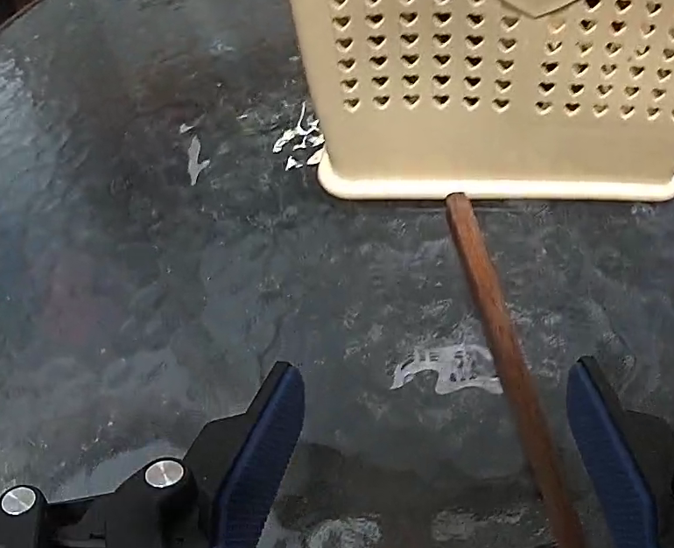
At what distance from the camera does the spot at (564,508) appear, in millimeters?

The spot at (564,508) sits about 116mm away.

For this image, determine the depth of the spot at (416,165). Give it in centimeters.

That's 17cm.

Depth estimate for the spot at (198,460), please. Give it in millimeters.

Depth: 89mm.

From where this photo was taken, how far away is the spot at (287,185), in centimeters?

The depth is 20cm.

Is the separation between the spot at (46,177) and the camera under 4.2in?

no

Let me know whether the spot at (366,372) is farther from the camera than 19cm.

no

